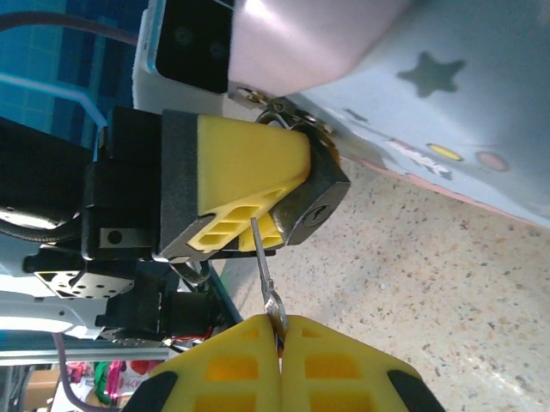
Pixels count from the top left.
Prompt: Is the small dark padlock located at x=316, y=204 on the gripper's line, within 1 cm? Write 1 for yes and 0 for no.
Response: 0

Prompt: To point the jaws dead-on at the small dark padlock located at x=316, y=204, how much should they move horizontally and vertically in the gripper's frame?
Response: You'd move 1 cm right and 3 cm up.

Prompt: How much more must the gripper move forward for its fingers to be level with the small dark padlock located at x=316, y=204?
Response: Something like 3 cm.

